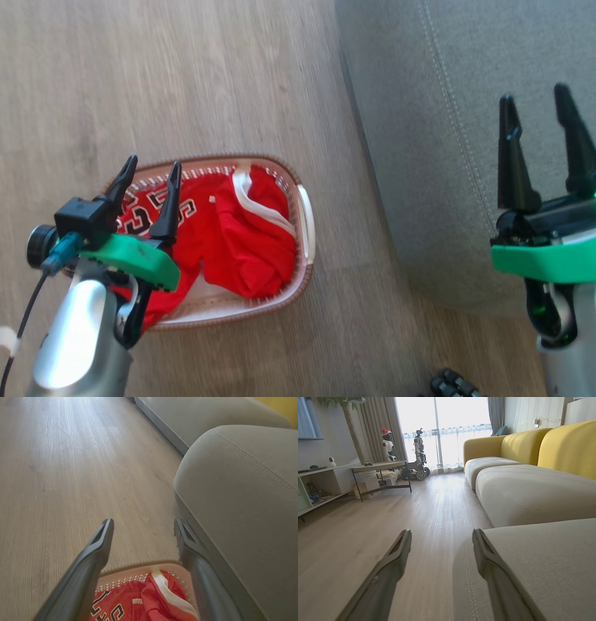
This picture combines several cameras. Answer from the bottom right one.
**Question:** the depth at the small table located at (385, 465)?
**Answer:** 1.88 m.

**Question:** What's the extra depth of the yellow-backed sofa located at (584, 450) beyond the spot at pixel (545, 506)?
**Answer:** 0.34 m.

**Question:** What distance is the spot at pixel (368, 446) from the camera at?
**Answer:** 3.30 m.

